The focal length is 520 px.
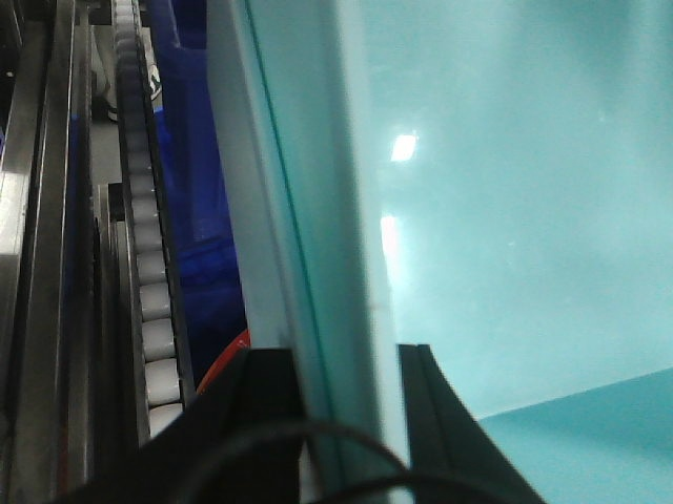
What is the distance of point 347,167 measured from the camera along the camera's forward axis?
0.075 meters

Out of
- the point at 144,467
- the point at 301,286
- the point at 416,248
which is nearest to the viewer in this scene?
the point at 144,467

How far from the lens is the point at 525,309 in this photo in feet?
0.709

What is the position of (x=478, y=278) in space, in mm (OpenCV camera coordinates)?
(63, 20, 210)

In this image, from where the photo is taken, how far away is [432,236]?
0.204 m

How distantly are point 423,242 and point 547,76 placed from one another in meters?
0.085

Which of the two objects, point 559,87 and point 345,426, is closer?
point 345,426

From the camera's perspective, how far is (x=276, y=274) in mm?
111

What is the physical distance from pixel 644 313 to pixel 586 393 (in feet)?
0.145

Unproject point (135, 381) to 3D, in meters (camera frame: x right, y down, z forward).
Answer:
(-0.136, 0.111, 0.377)

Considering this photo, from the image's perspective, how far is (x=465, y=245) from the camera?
0.682 ft

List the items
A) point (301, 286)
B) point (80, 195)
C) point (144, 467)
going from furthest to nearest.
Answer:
point (80, 195)
point (301, 286)
point (144, 467)

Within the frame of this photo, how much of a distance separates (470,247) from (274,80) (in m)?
0.131

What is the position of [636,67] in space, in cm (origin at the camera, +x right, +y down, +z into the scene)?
(13.4, -6.9, 22.4)

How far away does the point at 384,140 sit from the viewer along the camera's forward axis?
0.195 meters

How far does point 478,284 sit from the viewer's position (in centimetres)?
21.0

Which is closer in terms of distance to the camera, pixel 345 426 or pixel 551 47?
pixel 345 426

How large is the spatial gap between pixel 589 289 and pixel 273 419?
0.607 feet

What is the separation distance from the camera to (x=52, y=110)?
1.638ft

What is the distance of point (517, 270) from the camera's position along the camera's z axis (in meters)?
0.214

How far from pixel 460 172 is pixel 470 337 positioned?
0.067 metres

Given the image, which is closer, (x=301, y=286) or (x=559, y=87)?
(x=301, y=286)

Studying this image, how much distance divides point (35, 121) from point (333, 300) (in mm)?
499
